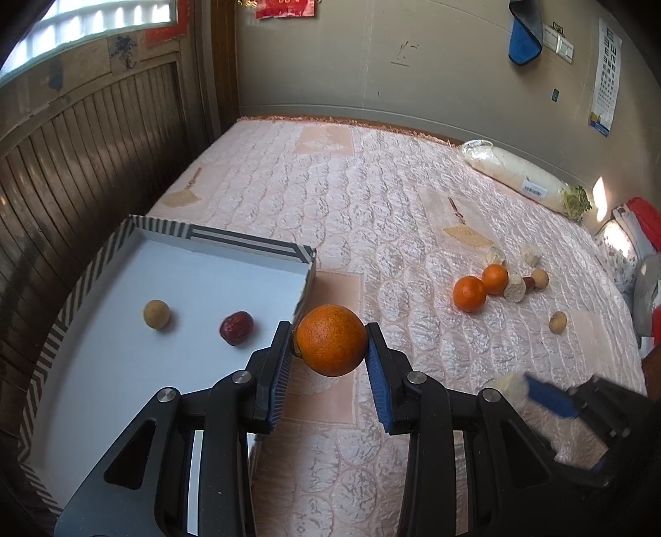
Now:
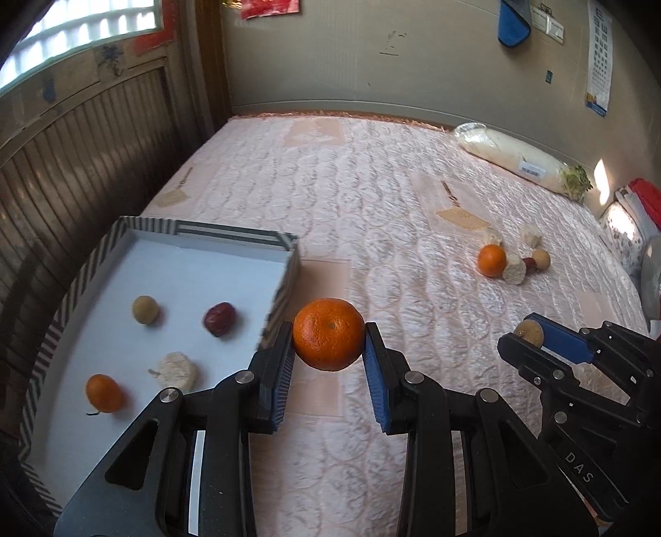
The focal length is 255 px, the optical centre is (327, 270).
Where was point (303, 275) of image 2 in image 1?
[317, 287]
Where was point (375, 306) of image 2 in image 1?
[386, 320]
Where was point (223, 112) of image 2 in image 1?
[231, 112]
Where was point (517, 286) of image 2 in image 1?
[517, 304]
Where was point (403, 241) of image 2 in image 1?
[413, 256]
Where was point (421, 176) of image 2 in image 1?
[429, 191]
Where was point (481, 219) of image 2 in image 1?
[485, 238]
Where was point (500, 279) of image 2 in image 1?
[501, 297]
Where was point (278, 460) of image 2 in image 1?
[294, 465]
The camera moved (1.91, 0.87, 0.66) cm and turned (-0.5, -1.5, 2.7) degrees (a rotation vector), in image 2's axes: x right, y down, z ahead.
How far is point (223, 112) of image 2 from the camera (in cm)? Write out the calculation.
Match in image 1: (231, 112)
Lens distortion: too large to triangulate
Depth: about 61.1 cm
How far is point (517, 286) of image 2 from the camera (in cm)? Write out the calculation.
Match in image 1: (517, 304)
Lens distortion: too large to triangulate
Depth: about 21.7 cm
